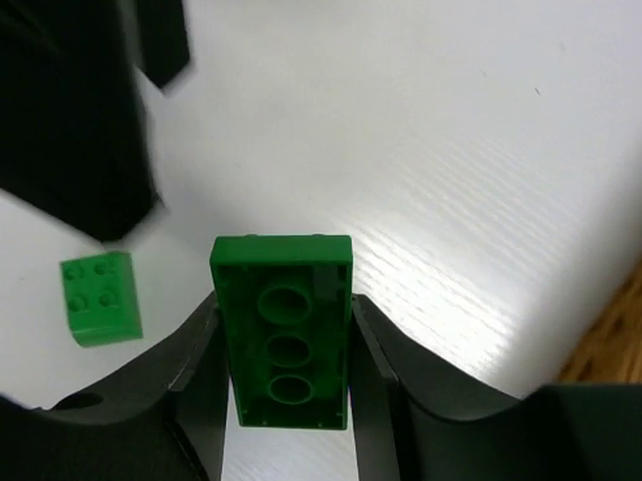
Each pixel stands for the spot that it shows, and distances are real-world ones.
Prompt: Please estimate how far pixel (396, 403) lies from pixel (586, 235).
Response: 233 millimeters.

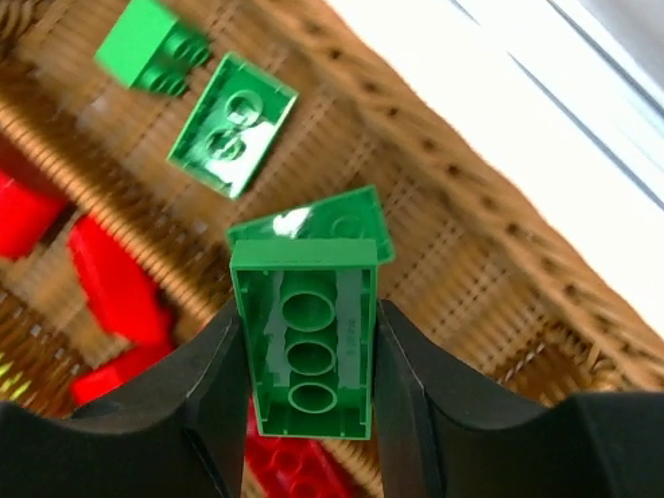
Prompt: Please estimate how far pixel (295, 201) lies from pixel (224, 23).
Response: 80 millimeters.

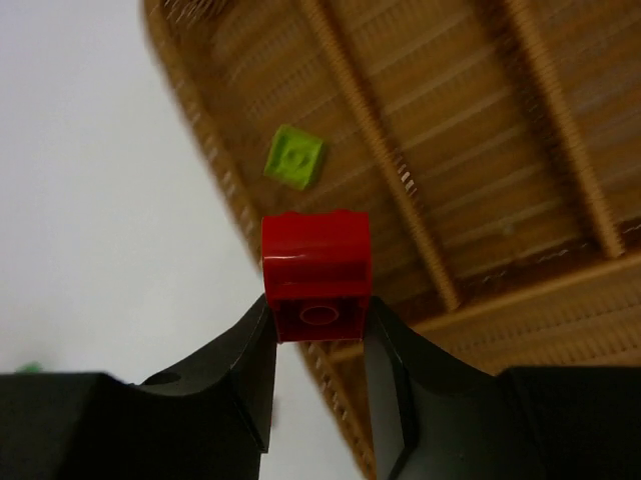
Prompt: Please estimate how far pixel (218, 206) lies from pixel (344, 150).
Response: 120 millimeters.

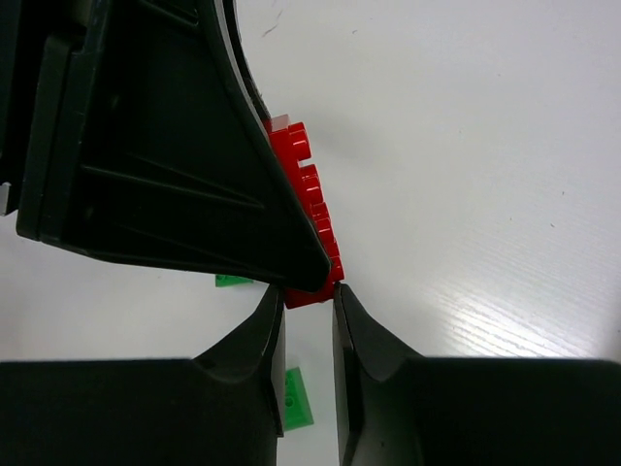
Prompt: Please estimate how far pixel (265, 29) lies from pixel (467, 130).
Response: 250 millimeters.

